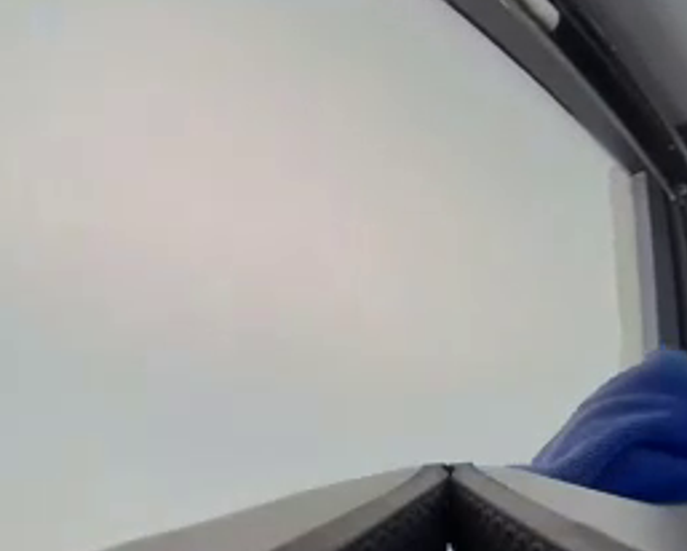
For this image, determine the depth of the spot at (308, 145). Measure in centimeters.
approximately 25.3cm

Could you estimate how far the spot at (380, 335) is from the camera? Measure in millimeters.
approximately 258mm

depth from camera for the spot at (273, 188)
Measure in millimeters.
approximately 239mm

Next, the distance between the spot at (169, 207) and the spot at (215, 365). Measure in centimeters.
approximately 8.3cm

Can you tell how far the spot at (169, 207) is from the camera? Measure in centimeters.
approximately 20.9cm

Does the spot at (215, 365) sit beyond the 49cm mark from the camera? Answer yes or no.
no

